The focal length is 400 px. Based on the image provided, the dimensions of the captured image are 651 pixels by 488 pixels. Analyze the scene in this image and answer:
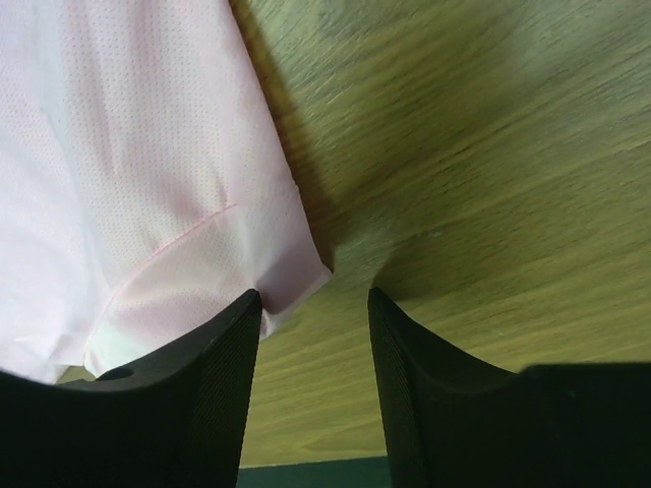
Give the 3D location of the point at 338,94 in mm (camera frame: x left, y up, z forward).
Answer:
(-3, 41, 108)

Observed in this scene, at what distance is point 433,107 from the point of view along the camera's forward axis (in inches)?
4.10

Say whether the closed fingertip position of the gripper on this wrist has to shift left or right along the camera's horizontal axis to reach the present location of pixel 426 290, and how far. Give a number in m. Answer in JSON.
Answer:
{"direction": "right", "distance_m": 0.041}

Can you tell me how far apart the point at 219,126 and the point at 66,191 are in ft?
0.264

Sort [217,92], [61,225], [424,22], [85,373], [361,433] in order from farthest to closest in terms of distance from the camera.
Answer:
[85,373], [361,433], [61,225], [217,92], [424,22]

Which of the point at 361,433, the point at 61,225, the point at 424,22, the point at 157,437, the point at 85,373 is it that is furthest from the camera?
the point at 85,373

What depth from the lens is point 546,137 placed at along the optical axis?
0.102m

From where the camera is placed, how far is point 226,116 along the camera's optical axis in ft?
0.384

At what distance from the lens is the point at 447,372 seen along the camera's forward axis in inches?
2.92

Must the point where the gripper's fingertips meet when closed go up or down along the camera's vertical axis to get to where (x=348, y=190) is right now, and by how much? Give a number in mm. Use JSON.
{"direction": "up", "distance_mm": 37}

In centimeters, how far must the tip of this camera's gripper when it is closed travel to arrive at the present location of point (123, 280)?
8.7

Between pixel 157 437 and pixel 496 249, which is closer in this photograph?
pixel 157 437

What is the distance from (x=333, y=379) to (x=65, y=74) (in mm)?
161

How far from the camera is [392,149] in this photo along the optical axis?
0.375ft

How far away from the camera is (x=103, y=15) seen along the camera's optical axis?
4.24 inches

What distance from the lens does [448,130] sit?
0.351ft

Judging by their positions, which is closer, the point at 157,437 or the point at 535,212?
the point at 157,437

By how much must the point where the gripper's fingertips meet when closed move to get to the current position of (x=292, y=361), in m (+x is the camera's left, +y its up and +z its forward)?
(0.012, -0.036, 0.044)

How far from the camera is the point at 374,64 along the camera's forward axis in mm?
101

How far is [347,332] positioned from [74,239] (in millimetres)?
125

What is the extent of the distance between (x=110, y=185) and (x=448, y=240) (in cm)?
11.8

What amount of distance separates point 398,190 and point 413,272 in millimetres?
33

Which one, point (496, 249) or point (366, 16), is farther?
point (496, 249)

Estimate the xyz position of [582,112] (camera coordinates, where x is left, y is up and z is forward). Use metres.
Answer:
(-0.062, 0.033, 0.096)

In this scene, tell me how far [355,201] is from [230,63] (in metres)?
0.054

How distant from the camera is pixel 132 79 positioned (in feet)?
0.386

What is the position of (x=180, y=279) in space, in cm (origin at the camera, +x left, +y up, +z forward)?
(6.0, -1.3, 16.3)
